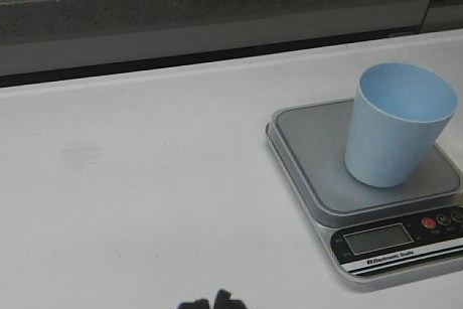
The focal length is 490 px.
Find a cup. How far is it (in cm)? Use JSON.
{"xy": [405, 105], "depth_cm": 42.0}
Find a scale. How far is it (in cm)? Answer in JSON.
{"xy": [380, 234], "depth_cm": 41.9}
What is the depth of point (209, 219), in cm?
45.0
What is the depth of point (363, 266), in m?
0.398
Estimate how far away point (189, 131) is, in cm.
53.0
